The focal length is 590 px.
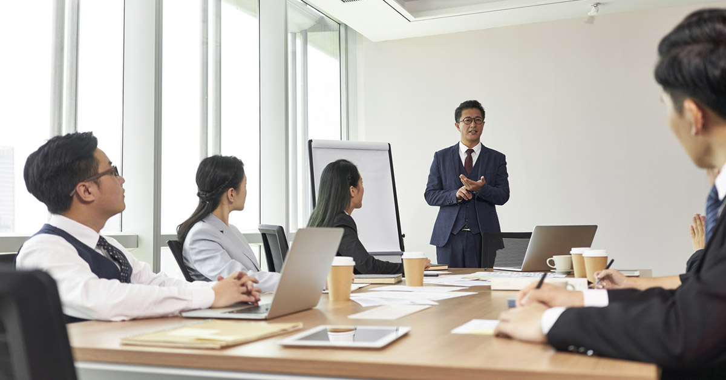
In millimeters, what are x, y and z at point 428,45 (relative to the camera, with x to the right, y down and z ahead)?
(696, -1530, 6289)

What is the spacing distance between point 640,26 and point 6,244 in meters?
5.47

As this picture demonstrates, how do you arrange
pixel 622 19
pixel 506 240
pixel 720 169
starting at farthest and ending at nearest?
pixel 622 19, pixel 506 240, pixel 720 169

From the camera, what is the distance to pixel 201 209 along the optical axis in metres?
2.68

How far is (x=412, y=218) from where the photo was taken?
632cm

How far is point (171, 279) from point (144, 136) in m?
2.10

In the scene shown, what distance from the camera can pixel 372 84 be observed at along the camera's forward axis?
255 inches

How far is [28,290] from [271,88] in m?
4.72

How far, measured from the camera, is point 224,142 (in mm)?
4742

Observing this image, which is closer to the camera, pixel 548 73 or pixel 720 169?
pixel 720 169

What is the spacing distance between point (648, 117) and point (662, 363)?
5.33 metres

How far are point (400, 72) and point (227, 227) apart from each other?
409cm

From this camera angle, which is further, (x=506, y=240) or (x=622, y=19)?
(x=622, y=19)

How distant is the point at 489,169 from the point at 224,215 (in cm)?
242

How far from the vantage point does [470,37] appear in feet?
20.2

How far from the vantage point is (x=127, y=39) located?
12.4 feet

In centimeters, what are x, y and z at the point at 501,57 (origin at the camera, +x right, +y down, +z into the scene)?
(141, -135, 604)

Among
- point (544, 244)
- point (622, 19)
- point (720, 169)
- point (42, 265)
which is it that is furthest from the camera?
point (622, 19)

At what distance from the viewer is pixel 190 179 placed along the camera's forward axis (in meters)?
4.35

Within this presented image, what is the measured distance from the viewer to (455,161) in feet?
15.2

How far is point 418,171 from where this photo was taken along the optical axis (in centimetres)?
629

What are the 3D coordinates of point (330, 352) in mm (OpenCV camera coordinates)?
(-52, 259, 944)

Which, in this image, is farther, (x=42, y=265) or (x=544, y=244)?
(x=544, y=244)
